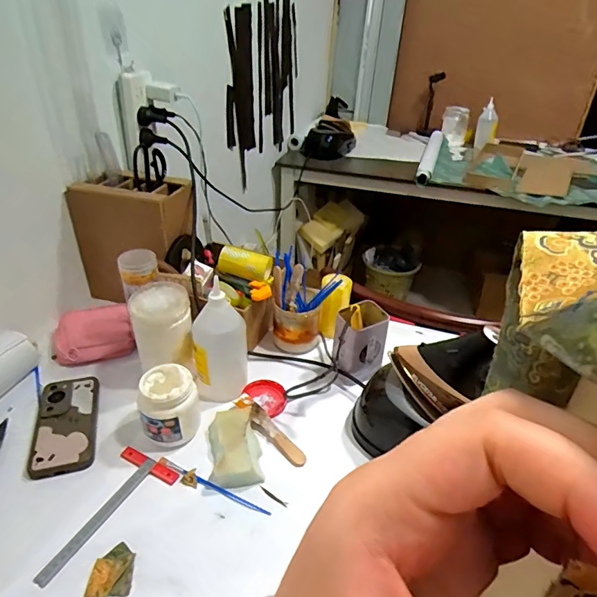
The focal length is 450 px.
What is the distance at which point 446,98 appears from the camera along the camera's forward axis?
2008 mm

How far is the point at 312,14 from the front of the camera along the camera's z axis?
5.706ft

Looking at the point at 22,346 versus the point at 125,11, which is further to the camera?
the point at 125,11

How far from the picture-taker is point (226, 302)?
2.081 ft

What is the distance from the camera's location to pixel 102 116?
2.668 feet

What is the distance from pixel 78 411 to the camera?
2.158 ft

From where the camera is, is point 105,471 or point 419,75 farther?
point 419,75

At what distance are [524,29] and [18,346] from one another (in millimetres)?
2091

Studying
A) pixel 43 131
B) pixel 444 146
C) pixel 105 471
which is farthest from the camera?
pixel 444 146

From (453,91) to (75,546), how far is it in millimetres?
2126

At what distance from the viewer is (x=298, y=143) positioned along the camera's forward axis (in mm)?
1869

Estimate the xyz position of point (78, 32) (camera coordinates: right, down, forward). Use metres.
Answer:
(-0.357, -0.431, 0.733)

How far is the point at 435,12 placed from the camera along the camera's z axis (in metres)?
1.887

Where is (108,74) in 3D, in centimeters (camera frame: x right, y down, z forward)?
(-34.0, -40.1, 80.8)

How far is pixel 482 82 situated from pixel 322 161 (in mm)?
845

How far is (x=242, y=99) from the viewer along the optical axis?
1.359 metres

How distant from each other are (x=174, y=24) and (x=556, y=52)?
160.0 centimetres

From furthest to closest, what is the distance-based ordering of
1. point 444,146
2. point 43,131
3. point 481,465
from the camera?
point 444,146, point 43,131, point 481,465

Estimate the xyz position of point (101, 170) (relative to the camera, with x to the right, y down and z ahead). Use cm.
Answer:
(-35.9, -23.3, 82.3)

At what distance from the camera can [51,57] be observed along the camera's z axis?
690mm

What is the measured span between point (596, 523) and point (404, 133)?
2158mm

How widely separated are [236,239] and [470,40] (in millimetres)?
1318

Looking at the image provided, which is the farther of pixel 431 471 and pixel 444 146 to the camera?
pixel 444 146
